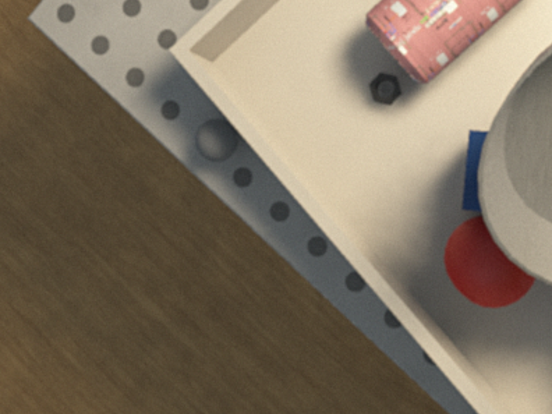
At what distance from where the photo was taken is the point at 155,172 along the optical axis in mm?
1699

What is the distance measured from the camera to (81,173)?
68.13 inches

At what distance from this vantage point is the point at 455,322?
0.860 m

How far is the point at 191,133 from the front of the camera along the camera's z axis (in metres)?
0.921

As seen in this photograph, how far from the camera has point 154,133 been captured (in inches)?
36.58

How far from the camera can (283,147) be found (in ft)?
2.922

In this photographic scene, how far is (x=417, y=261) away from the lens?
0.868m
